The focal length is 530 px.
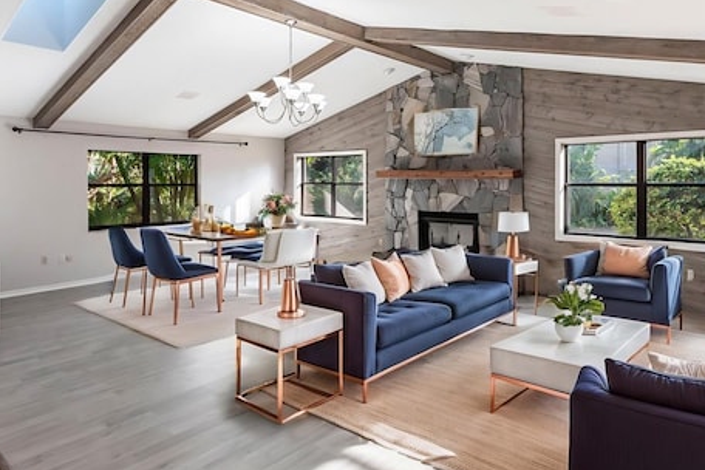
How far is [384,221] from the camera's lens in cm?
860

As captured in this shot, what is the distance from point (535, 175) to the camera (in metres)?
6.78

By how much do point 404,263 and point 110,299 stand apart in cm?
381

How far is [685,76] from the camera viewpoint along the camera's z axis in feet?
17.1

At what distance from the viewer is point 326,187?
9609mm

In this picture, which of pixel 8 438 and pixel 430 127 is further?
pixel 430 127

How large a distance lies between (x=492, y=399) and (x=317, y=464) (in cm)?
119

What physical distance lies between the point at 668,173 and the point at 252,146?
21.8 ft

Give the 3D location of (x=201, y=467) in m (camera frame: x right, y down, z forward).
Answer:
(-0.76, 1.17, 2.83)

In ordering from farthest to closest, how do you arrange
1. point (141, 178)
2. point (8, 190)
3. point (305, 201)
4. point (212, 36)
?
point (305, 201)
point (141, 178)
point (8, 190)
point (212, 36)

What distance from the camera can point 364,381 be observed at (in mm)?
3587

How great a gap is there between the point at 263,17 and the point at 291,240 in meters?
2.41

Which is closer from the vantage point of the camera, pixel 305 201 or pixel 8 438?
pixel 8 438

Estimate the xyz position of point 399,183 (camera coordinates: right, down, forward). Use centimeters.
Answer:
(75, -82, 823)

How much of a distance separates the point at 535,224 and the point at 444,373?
3442 millimetres

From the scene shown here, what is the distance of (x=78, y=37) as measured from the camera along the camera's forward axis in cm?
527

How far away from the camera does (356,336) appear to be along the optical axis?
362cm

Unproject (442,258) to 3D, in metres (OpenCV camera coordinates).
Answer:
(0.89, 0.23, 5.16)

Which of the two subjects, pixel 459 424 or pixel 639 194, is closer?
pixel 459 424

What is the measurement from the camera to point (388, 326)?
3.74 metres

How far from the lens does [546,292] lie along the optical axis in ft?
22.2

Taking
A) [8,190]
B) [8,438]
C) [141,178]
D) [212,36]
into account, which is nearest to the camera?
[8,438]

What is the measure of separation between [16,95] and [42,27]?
1.37m
